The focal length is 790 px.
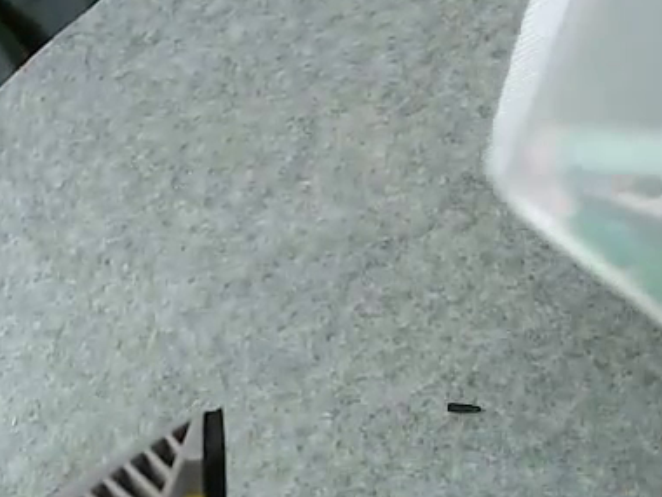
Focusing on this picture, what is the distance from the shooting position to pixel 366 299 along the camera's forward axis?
343mm

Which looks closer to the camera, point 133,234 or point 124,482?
point 124,482

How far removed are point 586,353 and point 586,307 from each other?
18mm

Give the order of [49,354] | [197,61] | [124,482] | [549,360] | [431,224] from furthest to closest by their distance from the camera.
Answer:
1. [197,61]
2. [49,354]
3. [431,224]
4. [549,360]
5. [124,482]

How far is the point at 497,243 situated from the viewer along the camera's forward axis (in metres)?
0.333

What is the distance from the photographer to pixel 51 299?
16.06 inches

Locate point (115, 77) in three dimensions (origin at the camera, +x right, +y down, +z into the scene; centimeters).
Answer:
(-12.7, -10.1, 46.6)

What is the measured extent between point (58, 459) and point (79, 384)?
37mm

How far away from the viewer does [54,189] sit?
444 millimetres

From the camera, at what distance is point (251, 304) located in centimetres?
36.2

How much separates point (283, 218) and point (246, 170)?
38mm

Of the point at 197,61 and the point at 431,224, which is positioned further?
the point at 197,61

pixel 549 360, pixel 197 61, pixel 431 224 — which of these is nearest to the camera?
pixel 549 360

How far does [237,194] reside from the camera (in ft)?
1.292

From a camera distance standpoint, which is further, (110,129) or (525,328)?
(110,129)

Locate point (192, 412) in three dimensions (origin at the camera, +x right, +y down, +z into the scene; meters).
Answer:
(-0.062, 0.073, 0.347)

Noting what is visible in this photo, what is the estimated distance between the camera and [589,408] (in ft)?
0.959

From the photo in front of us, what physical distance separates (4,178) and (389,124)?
239 mm

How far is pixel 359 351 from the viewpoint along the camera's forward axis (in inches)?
13.11

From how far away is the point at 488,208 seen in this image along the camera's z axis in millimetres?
341

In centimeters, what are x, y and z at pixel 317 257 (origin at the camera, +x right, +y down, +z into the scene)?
(-0.6, 0.4, 36.1)

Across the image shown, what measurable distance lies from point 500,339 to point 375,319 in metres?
0.052

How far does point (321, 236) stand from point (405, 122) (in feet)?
0.215
